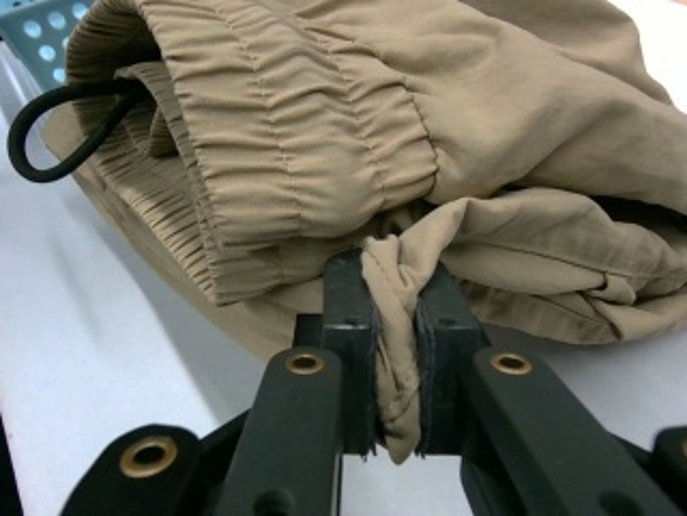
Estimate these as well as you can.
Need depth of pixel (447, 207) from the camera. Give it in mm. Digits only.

95

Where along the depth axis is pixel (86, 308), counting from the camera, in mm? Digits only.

228

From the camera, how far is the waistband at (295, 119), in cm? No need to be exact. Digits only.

9

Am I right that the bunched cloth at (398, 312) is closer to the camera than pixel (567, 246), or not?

Yes

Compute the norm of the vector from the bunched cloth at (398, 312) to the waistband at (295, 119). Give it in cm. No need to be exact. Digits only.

4

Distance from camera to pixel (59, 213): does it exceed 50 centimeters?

No

